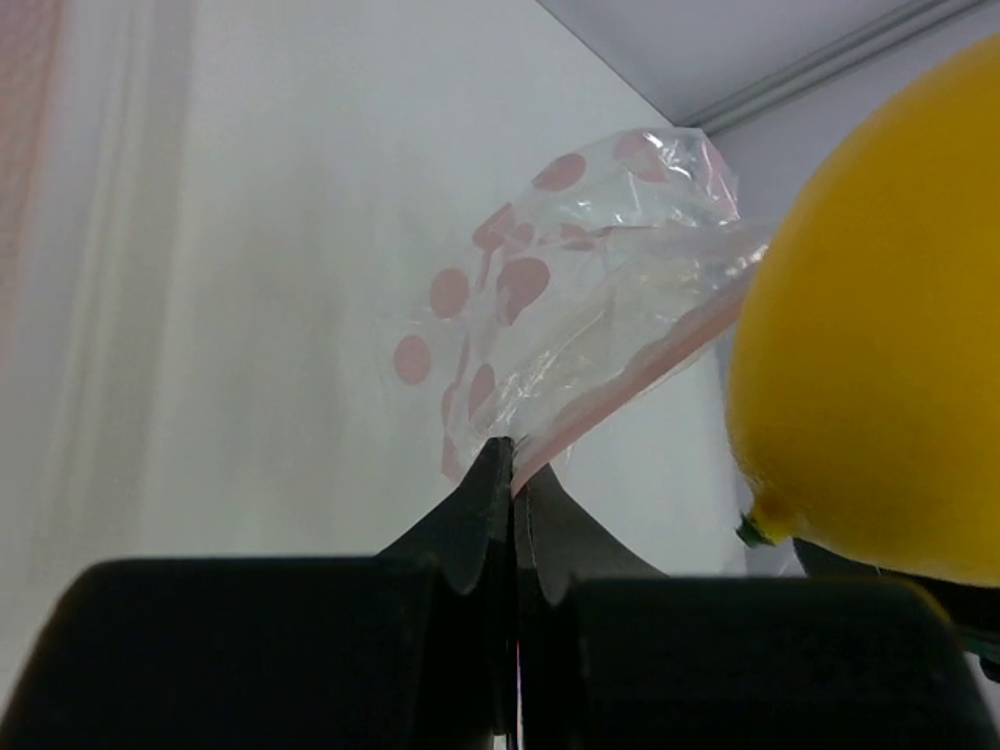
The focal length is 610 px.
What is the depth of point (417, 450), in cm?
36.6
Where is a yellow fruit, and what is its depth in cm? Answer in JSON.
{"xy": [866, 371], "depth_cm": 7.4}
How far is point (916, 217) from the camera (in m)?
0.07
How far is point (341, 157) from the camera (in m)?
0.37
